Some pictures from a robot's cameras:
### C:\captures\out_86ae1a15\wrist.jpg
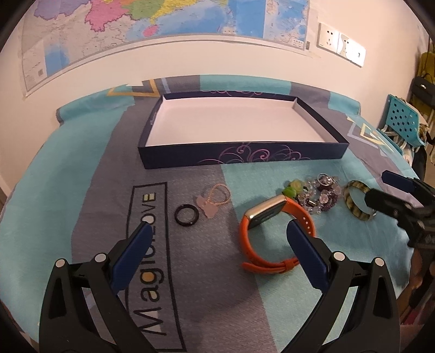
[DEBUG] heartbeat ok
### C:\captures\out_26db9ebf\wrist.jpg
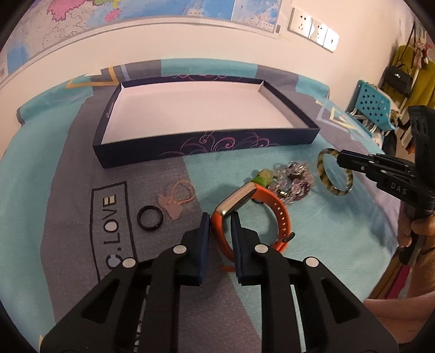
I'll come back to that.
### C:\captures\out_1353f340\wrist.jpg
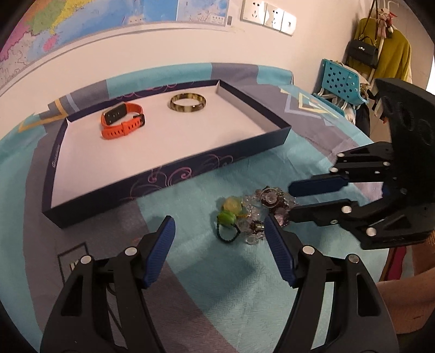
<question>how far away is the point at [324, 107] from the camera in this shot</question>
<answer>approximately 38.3 centimeters</answer>
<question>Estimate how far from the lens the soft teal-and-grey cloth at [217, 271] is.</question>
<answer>approximately 11.0 centimeters</answer>
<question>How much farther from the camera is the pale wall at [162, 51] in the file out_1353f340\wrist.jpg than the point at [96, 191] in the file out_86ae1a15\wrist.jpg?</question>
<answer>12.3 centimeters</answer>
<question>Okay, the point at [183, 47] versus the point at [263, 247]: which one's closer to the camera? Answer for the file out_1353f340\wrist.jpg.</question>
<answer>the point at [263, 247]</answer>
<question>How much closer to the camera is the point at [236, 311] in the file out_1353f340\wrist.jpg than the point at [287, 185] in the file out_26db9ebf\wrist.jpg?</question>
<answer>7.1 centimeters</answer>
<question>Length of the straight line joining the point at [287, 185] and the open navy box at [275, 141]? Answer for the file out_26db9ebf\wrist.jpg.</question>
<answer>approximately 6.9 centimeters</answer>
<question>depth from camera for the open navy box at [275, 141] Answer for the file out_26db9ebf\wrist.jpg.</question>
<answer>approximately 20.4 centimeters</answer>
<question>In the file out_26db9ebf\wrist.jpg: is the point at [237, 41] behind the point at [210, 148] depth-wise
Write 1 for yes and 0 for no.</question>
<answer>1</answer>
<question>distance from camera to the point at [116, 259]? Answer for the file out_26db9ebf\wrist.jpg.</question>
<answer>approximately 9.8 centimeters</answer>
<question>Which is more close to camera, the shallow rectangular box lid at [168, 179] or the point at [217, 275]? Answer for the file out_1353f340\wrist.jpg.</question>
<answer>the point at [217, 275]</answer>
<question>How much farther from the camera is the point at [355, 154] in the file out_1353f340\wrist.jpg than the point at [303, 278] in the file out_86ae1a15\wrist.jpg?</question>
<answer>2.4 centimeters</answer>
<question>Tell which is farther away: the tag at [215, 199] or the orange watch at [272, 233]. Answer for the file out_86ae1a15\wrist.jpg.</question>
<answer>the tag</answer>
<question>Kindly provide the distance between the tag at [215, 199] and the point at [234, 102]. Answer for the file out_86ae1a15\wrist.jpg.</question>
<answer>approximately 23.2 centimeters</answer>
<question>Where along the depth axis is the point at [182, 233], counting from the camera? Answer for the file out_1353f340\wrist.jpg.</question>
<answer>approximately 12.6 centimeters</answer>
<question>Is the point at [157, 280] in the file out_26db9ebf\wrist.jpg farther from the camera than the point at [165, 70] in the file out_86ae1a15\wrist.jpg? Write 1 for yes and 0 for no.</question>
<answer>0</answer>
